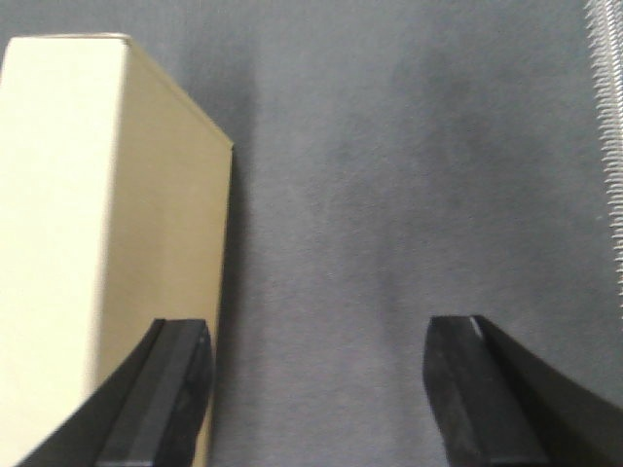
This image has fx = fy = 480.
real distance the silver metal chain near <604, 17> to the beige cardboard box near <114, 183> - 341 mm
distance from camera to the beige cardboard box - 205 mm
